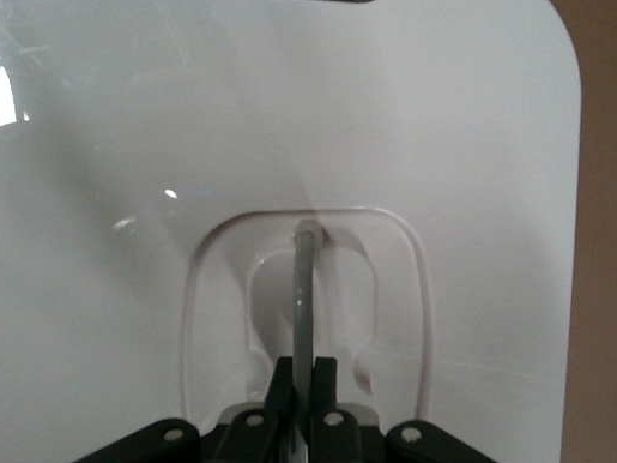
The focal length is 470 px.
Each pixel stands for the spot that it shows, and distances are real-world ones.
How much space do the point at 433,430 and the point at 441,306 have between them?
0.273 ft

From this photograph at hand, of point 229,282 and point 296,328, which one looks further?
point 229,282

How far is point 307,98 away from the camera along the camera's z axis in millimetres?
170

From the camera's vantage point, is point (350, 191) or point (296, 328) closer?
point (296, 328)

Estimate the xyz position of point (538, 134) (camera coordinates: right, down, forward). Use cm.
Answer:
(9.1, -3.8, 17.7)

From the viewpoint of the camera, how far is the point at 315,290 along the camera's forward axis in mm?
183

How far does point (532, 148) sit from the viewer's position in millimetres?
178

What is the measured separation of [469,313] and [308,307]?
2.86 inches

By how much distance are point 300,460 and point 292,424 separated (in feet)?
0.03

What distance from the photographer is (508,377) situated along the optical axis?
192mm

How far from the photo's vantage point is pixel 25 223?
16.4 cm

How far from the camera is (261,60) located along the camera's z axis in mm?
165

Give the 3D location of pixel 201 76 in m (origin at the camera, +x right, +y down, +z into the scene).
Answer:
(-0.037, -0.055, 0.164)

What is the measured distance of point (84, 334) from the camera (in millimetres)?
172

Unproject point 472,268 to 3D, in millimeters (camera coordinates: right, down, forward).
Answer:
(67, 15, 187)

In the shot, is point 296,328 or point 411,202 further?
point 411,202

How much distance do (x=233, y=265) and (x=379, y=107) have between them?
82 mm

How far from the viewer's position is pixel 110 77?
162 millimetres

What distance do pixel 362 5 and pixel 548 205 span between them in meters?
0.11

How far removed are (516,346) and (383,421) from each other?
64mm

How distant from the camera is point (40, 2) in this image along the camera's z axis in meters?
0.15
